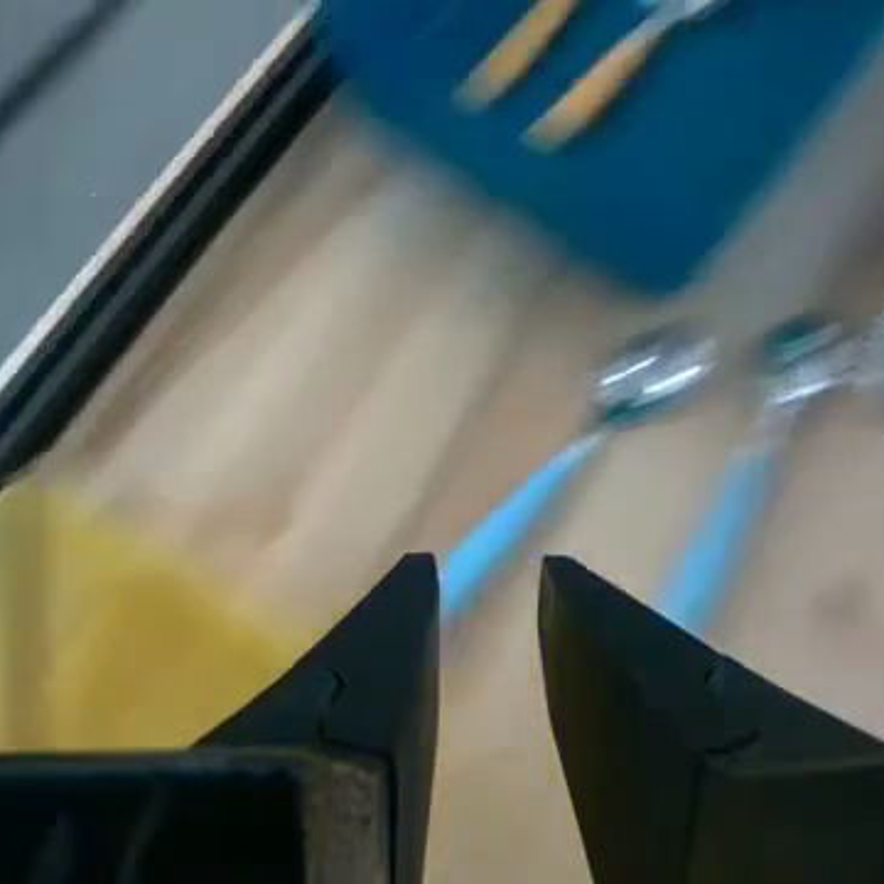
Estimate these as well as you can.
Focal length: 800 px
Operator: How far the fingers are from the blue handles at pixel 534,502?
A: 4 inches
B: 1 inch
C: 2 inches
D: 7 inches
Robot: D
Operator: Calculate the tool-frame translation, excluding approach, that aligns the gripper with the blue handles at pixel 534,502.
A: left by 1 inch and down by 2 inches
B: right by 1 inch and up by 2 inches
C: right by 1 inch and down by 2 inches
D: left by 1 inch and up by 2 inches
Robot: C
